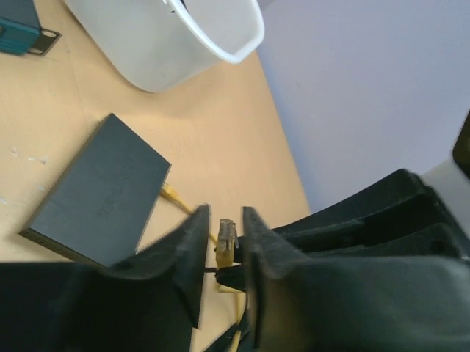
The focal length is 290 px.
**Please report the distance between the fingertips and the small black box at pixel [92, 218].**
Looks like 183 millimeters.

